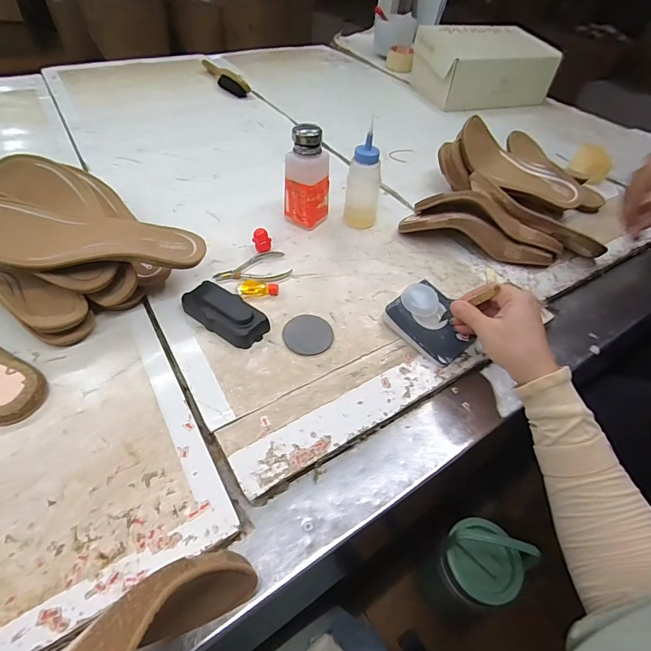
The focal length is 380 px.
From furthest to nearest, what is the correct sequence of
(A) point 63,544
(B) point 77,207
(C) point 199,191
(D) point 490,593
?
1. (D) point 490,593
2. (C) point 199,191
3. (B) point 77,207
4. (A) point 63,544

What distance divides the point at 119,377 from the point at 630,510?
48.2 cm

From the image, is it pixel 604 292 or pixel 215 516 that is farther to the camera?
pixel 604 292

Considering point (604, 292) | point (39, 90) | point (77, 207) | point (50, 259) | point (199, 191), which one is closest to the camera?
point (50, 259)

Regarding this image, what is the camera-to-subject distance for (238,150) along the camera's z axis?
2.462ft

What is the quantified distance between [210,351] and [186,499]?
0.157 metres

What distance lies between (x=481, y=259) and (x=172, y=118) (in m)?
0.730

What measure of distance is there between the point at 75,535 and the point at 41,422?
11.8cm

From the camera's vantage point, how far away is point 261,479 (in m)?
0.339

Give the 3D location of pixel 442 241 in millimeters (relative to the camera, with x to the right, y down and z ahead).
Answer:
(181, -131, 593)

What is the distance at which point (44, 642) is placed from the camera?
0.256 m

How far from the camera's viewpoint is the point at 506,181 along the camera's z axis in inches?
24.93

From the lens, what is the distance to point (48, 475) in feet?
1.085

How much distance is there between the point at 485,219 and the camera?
1.850 feet

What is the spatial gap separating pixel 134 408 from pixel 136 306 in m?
0.148

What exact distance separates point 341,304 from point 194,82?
837mm

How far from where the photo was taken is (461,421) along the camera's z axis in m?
0.412

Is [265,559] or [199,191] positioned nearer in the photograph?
[265,559]

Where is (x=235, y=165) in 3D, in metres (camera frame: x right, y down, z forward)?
(-0.167, -0.299, 0.711)

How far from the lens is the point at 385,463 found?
37.1cm

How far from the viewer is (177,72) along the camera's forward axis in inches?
39.43

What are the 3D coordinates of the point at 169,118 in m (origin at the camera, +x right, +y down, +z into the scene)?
(-0.346, -0.459, 0.846)

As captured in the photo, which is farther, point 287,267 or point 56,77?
point 56,77
